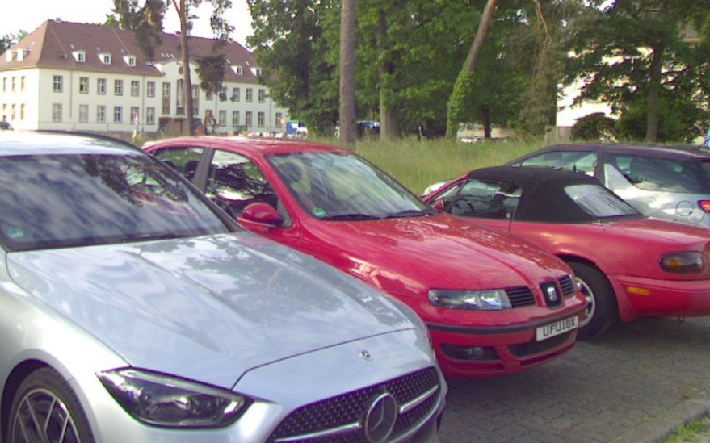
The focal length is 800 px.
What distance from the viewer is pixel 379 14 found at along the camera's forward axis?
156 ft

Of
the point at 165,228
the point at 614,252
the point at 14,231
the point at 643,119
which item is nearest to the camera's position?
the point at 14,231

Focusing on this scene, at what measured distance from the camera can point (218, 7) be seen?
186ft

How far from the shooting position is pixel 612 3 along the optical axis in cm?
5617

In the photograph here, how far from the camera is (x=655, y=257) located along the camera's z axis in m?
6.47

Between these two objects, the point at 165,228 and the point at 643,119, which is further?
the point at 643,119

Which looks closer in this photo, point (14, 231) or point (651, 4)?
point (14, 231)

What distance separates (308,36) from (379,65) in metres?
26.1

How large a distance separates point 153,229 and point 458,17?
48.4 meters

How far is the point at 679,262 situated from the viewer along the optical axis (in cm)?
644

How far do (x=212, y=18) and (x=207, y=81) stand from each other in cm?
474

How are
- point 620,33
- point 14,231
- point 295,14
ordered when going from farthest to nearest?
1. point 295,14
2. point 620,33
3. point 14,231

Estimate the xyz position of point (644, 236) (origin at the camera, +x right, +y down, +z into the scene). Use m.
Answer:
(2.08, 0.08, 6.62)

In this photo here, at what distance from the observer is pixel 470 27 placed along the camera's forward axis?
1842 inches

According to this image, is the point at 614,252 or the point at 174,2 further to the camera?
the point at 174,2

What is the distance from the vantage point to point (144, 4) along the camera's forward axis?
180 feet

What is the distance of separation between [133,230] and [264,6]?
76793 millimetres

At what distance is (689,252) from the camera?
6.56 metres

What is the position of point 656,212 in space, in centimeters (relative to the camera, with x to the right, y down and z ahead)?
(249, -10, 759)

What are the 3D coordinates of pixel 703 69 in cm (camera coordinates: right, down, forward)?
(2353, -1036, 6139)

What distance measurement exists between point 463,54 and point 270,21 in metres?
28.7

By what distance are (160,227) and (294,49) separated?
71.6m

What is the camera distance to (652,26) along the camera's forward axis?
5321 cm
